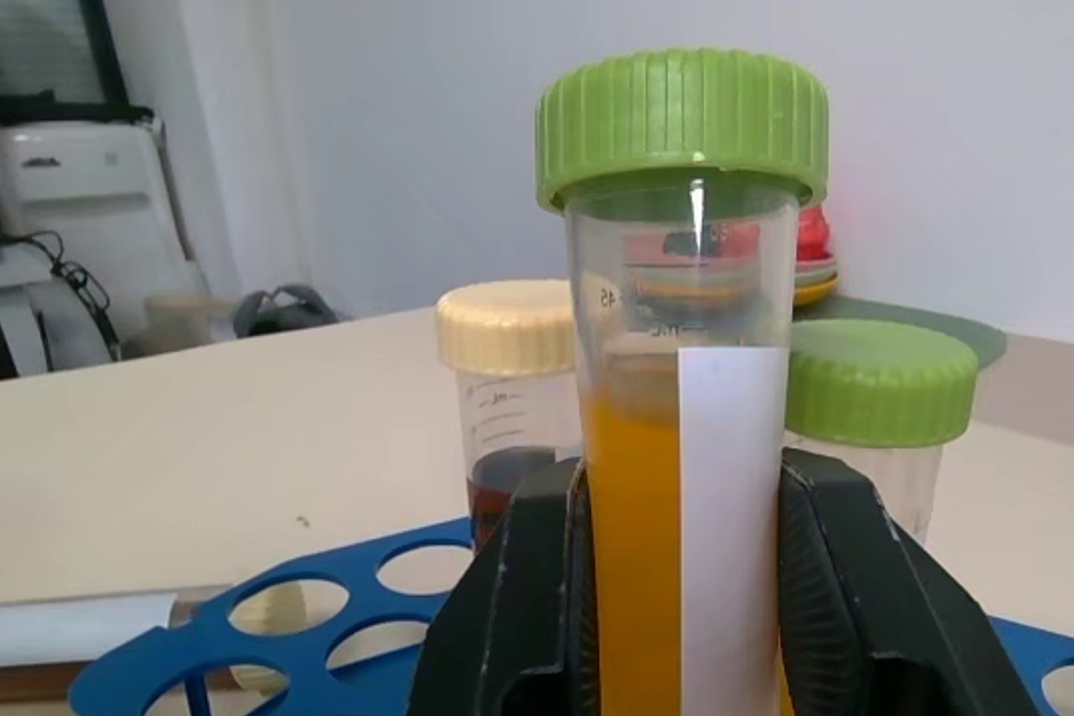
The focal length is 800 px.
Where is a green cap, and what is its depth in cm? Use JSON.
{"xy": [680, 107], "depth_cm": 7.5}
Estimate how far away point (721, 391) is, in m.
0.08
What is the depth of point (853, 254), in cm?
66.0
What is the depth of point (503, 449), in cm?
15.7
